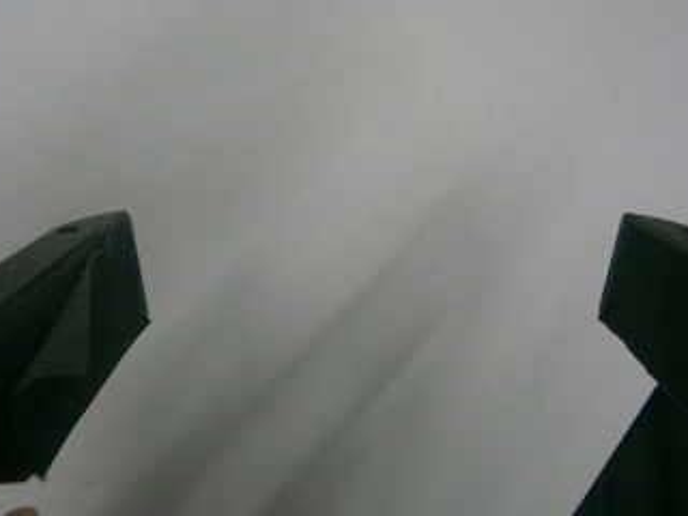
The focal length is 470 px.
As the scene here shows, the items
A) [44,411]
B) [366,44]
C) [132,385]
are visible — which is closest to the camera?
[44,411]

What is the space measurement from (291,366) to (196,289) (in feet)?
0.106

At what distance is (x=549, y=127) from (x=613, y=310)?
82mm

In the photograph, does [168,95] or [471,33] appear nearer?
[168,95]

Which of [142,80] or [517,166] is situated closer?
[142,80]

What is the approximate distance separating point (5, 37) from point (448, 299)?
0.444 feet

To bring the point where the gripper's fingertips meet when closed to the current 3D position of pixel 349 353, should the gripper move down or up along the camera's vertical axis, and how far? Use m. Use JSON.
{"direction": "down", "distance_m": 0.031}

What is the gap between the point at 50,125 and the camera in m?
0.119

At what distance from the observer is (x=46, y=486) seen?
0.365 ft

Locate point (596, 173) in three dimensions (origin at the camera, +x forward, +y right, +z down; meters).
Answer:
(0.152, 0.083, -0.028)

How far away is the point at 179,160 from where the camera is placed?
12.4 centimetres

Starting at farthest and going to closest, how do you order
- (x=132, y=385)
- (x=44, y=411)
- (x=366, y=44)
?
(x=366, y=44) > (x=132, y=385) > (x=44, y=411)

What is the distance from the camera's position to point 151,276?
0.120 m

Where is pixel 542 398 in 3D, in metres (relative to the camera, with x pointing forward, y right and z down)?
(0.141, 0.061, 0.043)

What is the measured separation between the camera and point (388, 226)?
0.135 metres

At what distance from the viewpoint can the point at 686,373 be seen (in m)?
0.072

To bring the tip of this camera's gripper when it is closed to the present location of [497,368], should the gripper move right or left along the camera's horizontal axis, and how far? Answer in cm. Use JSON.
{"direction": "right", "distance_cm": 3.9}

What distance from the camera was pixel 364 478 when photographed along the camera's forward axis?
0.418 feet

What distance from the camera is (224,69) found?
129 mm

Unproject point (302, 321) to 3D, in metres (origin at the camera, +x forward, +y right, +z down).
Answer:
(0.127, -0.011, 0.017)

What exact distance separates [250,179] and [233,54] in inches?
1.40

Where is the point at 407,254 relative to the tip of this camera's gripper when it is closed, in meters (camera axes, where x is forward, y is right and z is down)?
(0.028, 0.012, 0.004)

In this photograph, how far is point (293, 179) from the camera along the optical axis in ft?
0.428

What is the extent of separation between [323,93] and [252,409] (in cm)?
9.0

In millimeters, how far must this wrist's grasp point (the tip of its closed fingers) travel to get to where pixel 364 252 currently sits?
25

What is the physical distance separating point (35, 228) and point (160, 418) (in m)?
0.056
